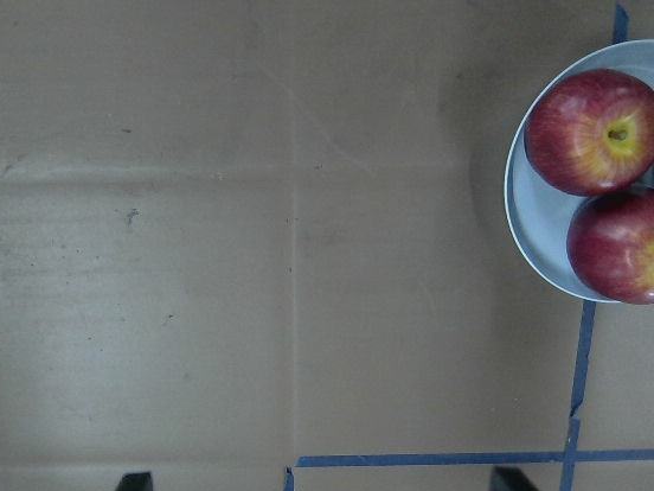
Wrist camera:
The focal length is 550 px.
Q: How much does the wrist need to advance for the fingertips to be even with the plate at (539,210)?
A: In the gripper's forward direction, the gap from the tips to the plate at (539,210) measures 255 millimetres.
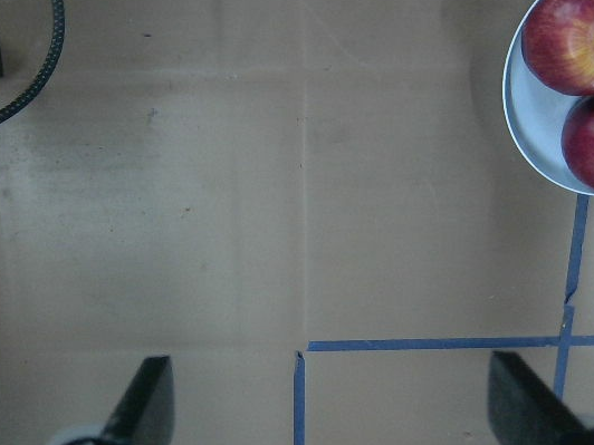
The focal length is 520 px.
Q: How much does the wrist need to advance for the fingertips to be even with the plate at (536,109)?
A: In the gripper's forward direction, the gap from the tips to the plate at (536,109) measures 254 millimetres.
